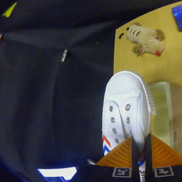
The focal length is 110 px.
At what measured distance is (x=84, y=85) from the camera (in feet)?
3.295

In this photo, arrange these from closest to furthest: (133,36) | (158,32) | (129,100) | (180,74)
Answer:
(129,100) → (180,74) → (158,32) → (133,36)

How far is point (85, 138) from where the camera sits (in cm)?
91.0

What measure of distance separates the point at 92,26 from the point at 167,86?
84.2 cm

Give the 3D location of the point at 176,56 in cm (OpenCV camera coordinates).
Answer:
(29.9, -15.7, 32.0)

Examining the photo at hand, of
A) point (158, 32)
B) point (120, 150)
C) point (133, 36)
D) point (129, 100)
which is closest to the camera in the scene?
point (120, 150)

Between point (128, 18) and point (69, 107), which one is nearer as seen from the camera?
point (128, 18)

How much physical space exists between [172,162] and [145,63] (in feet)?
1.568

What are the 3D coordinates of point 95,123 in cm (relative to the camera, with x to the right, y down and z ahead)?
(2.7, 31.0, 96.0)

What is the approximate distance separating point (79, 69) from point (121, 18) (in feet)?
1.938

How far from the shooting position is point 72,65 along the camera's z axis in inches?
40.00

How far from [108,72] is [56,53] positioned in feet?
1.809

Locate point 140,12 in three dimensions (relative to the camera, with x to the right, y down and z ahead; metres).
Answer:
(0.244, -0.598, 0.533)

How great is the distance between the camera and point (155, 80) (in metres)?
0.394

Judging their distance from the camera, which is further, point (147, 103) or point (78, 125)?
point (78, 125)

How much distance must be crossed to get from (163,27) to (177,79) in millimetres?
304

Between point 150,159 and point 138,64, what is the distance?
1.617ft

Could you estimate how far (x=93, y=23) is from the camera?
0.748m

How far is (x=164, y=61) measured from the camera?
0.367 m

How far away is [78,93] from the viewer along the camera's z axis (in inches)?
38.53

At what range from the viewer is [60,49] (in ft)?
3.314

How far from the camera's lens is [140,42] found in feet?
1.338
